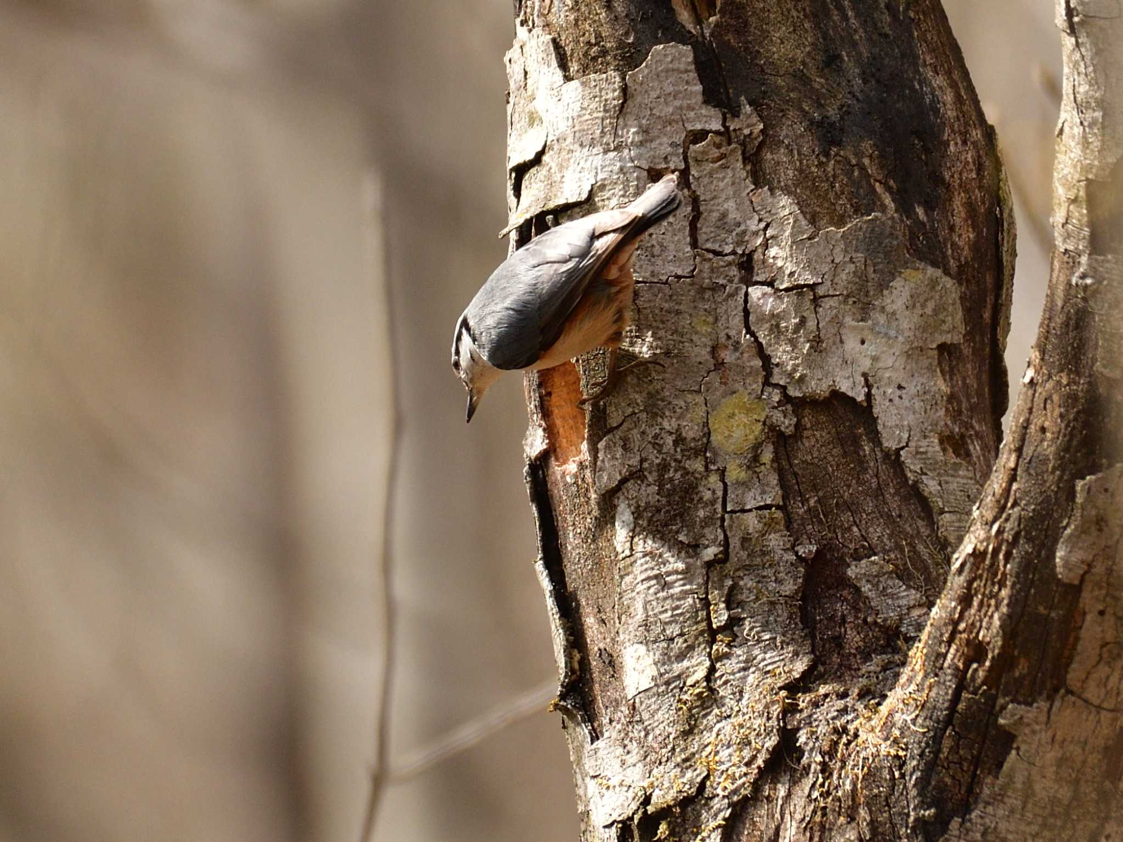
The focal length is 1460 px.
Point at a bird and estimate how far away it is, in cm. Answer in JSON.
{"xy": [558, 295], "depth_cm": 60.7}
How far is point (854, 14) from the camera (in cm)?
58.2
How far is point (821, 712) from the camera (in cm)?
50.3
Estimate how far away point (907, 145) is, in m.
0.57
